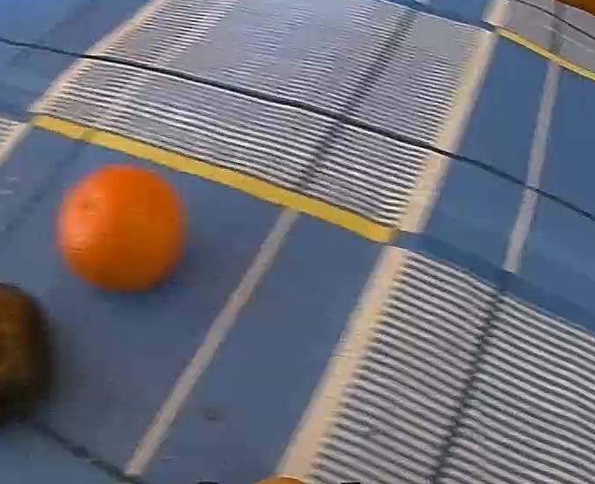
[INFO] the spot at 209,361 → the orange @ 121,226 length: 2 inches.
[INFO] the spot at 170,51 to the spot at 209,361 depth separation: 4 inches.
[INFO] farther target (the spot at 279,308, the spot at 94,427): The spot at 279,308.
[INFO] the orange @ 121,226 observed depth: 6 inches.
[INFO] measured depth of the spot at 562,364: 6 inches.
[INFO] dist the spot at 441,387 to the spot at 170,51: 8 inches.
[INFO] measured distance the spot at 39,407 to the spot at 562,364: 6 inches.
